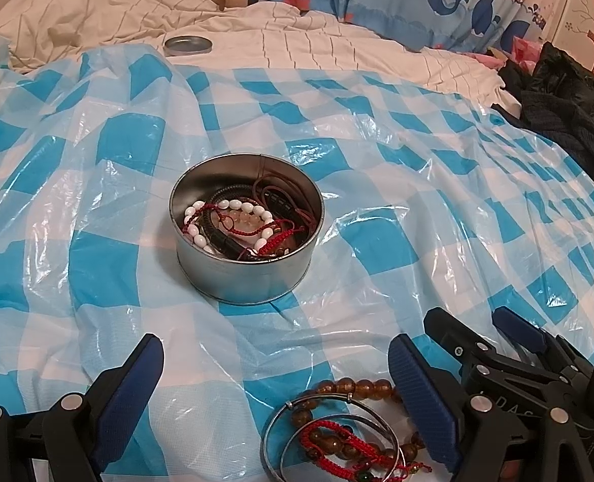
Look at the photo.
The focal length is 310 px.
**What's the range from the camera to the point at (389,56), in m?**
0.695 m

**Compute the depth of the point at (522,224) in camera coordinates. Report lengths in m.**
0.315 m

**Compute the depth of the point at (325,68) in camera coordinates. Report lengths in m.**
0.583 m

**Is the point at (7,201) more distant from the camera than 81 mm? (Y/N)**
Y

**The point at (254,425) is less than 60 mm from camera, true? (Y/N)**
N

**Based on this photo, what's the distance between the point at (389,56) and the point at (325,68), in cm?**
24.9 cm

